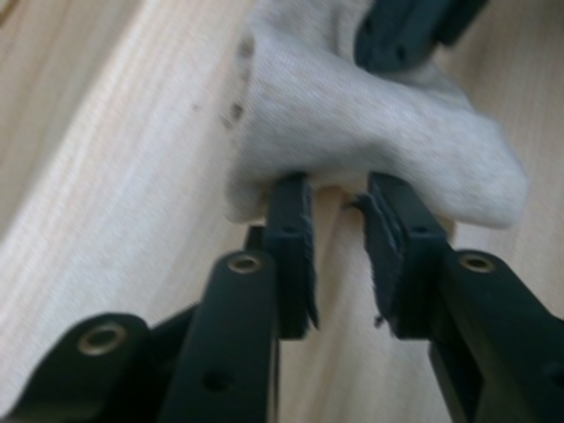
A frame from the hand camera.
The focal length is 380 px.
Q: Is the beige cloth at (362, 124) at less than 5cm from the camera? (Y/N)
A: N.
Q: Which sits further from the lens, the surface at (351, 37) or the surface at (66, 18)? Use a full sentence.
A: Of the surface at (66, 18) and the surface at (351, 37), the one with the larger depth is the surface at (66, 18).
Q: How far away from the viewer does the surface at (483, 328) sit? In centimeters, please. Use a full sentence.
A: Along the camera's viewing axis, the surface at (483, 328) is 5.4cm out.
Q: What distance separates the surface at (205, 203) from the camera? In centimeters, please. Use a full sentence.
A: The surface at (205, 203) lies at roughly 13.5cm from the camera.
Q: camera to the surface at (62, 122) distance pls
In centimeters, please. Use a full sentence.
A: Looking through the camera, the surface at (62, 122) is about 14.3cm away.
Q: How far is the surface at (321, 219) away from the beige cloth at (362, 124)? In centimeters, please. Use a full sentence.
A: The surface at (321, 219) and the beige cloth at (362, 124) sit about 5.1cm from each other.
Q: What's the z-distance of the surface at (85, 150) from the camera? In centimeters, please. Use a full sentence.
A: The surface at (85, 150) is at a depth of 14.0cm.
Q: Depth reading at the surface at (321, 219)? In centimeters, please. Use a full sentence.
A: In this image, the depth of the surface at (321, 219) is roughly 13.2cm.
